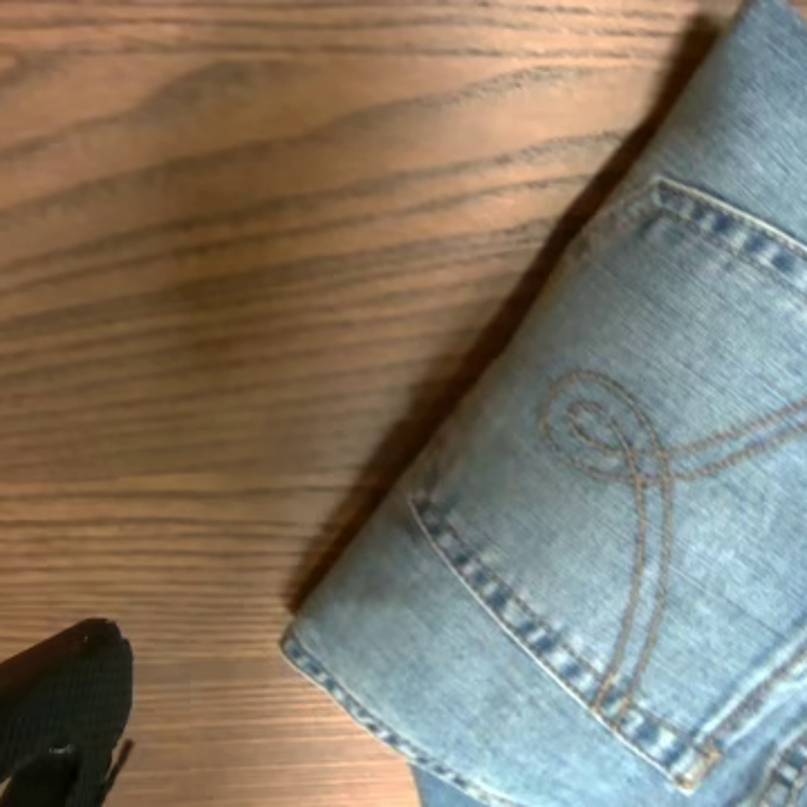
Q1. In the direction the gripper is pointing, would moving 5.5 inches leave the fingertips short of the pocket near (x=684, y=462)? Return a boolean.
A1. False

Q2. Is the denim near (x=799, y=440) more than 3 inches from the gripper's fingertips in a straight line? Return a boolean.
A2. True

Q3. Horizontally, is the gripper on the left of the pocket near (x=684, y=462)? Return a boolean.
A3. True

